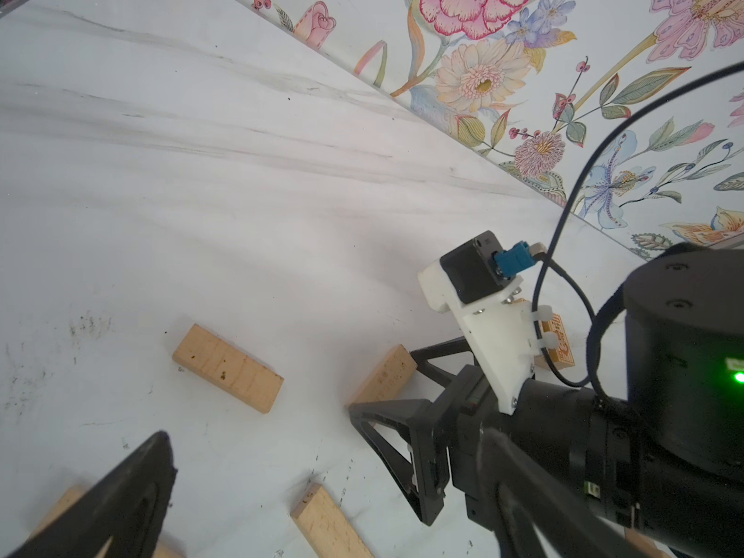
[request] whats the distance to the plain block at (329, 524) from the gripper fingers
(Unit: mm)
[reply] The fingertips are 154 millimeters from the plain block at (329, 524).
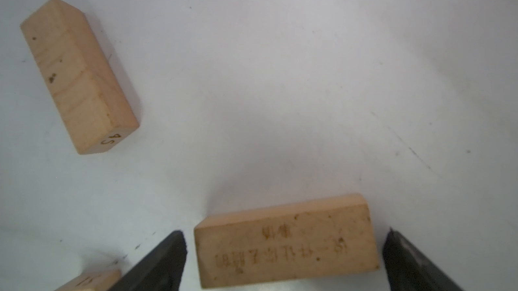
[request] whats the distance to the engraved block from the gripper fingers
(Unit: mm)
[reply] The fingertips are 4 millimeters from the engraved block.
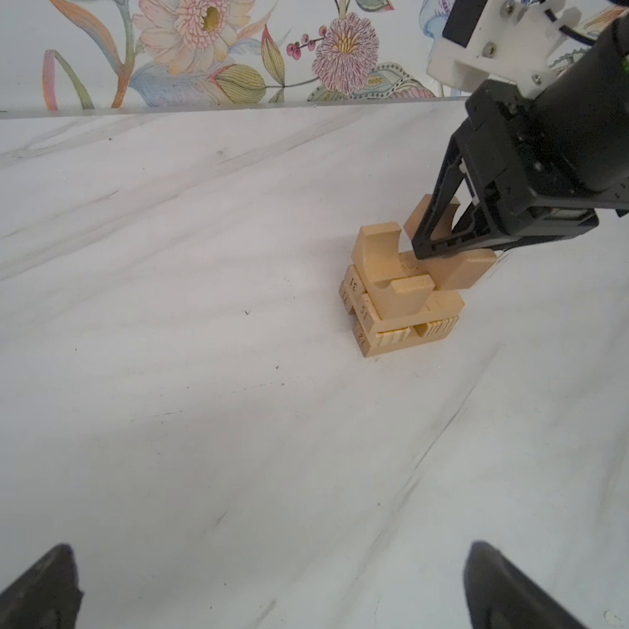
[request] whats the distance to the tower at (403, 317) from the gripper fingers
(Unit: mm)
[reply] The fingertips are 220 millimeters from the tower at (403, 317).
